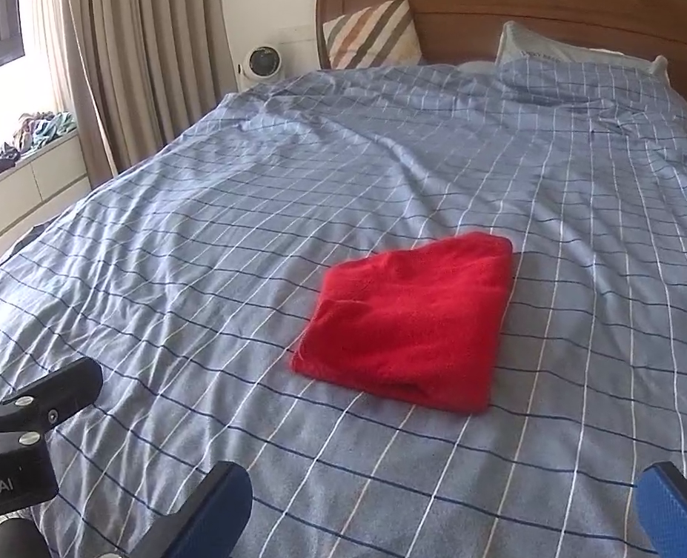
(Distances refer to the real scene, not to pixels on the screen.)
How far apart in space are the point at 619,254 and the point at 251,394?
19.24 inches

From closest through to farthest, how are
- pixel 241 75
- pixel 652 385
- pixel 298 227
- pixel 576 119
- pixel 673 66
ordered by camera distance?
pixel 652 385
pixel 298 227
pixel 576 119
pixel 673 66
pixel 241 75

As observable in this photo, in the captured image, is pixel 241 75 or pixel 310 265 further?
pixel 241 75

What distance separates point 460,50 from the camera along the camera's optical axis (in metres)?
1.688

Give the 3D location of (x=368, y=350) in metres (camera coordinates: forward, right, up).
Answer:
(0.407, 0.022, -0.064)

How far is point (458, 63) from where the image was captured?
1.713 m

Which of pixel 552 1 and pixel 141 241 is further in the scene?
pixel 552 1

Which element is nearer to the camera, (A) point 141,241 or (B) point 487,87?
(A) point 141,241

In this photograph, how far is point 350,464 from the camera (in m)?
0.337

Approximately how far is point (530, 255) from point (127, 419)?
1.672 feet

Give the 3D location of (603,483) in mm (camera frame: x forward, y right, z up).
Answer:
(281, 193, -154)

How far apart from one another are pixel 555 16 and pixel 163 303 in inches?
66.89

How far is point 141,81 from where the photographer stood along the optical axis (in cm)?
197.6

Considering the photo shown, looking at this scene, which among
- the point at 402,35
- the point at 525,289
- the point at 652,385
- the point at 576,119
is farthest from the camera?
the point at 402,35

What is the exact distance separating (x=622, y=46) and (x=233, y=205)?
1.547 m

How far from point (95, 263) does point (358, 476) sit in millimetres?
605

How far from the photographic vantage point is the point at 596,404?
1.145ft

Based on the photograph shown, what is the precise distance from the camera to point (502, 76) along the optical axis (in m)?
1.374

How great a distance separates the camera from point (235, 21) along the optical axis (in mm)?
2285

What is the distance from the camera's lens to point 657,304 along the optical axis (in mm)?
439

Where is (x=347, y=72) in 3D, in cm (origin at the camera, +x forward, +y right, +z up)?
(147.8, -1.3, 71.1)

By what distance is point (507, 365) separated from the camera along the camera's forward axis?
0.406 metres

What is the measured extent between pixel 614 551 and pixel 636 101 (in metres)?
1.398
